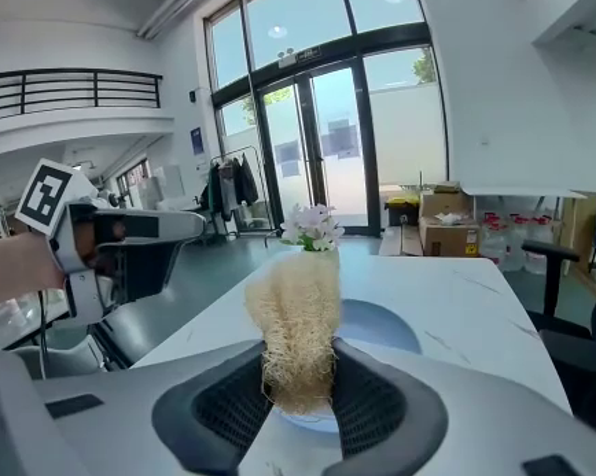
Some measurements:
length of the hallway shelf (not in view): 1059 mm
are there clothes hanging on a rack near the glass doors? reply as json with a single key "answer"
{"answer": "yes"}

Along the viewing direction, how far away is the plate at [386, 329] (m)?
0.32

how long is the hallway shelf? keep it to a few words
1059 mm

How much distance lies between point [110, 240] and the plate at [386, 329], point to point (m)?
0.40

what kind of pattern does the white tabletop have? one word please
marbled

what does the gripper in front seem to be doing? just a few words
holding a tan fibrous loofah-like item

For this image, determine the depth of point [144, 121]. (Unit: m)
3.09

